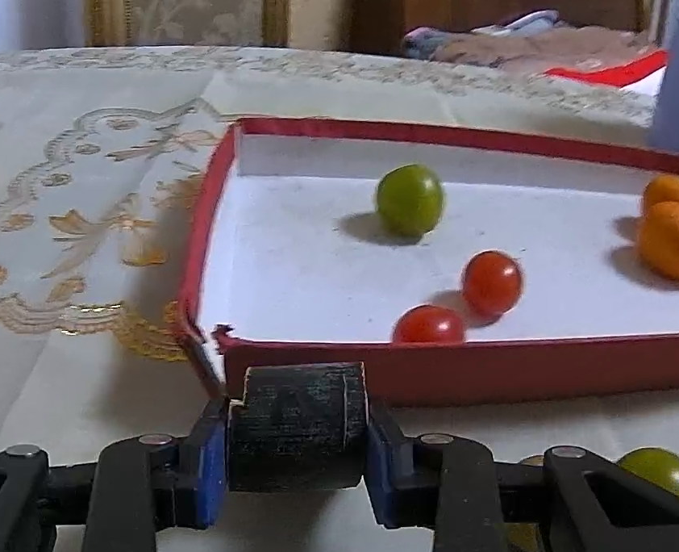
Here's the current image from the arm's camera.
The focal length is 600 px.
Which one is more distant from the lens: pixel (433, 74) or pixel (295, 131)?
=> Pixel (433, 74)
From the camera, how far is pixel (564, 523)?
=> 7.9 cm
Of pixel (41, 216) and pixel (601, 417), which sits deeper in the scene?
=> Pixel (41, 216)
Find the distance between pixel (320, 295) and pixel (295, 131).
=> 12.0 cm
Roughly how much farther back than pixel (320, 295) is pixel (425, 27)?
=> 96.6 cm
